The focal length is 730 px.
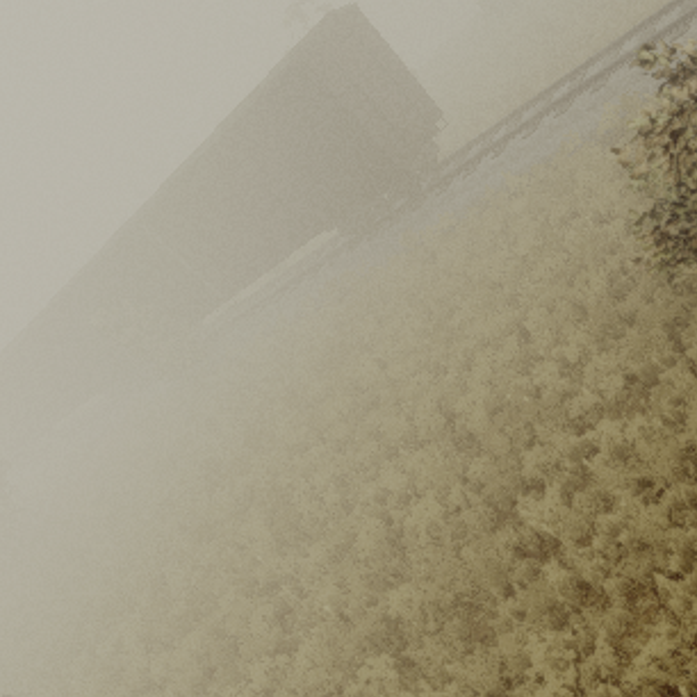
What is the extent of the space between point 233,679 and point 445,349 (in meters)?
6.51

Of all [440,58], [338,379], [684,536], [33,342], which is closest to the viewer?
[684,536]

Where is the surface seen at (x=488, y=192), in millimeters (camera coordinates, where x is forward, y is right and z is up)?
(17453, 3429, 3691)

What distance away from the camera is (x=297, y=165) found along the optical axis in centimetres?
2116

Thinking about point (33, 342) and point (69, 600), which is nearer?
point (69, 600)

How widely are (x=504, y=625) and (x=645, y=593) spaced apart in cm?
159

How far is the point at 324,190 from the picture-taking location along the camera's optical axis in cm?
2134

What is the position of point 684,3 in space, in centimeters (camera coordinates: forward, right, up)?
(1602, 761, 777)

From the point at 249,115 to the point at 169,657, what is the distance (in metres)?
13.8

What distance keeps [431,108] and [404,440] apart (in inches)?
506

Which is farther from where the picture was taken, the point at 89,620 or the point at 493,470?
the point at 89,620

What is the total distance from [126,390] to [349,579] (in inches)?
1181

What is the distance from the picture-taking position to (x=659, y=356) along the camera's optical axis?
838cm

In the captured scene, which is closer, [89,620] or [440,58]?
[89,620]

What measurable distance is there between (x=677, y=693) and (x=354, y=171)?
669 inches

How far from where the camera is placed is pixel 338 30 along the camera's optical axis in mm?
20126

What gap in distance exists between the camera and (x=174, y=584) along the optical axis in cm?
1519

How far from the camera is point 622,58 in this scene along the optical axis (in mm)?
16066

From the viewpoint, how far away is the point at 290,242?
23.4m

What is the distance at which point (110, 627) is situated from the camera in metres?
16.1

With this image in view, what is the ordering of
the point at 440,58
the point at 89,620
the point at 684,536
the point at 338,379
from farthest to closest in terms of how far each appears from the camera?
the point at 440,58, the point at 89,620, the point at 338,379, the point at 684,536
